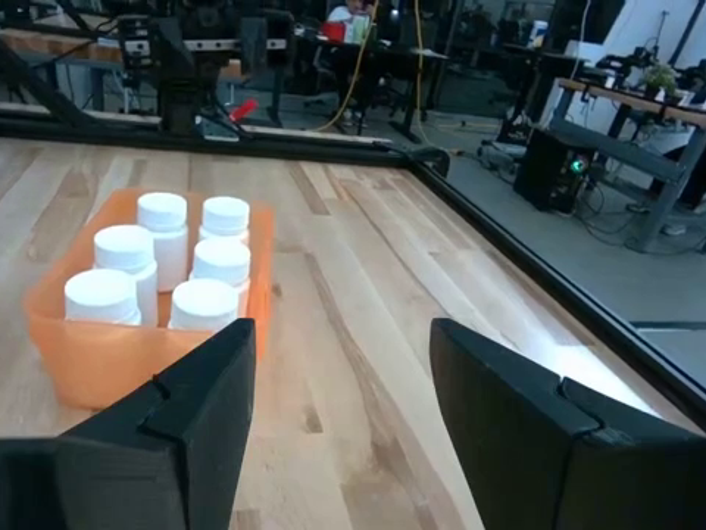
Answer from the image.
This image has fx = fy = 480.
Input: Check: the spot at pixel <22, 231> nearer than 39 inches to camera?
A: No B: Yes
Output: B
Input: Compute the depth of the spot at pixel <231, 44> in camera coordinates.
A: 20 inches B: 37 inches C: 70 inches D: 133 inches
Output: A
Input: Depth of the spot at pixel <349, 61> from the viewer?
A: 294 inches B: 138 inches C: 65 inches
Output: B
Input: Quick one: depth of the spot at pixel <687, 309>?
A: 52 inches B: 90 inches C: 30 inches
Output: B
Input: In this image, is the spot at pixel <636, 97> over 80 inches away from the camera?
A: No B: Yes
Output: B
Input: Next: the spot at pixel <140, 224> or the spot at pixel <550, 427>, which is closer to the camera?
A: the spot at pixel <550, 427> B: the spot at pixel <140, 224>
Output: A
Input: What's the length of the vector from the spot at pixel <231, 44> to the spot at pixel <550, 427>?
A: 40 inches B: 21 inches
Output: B
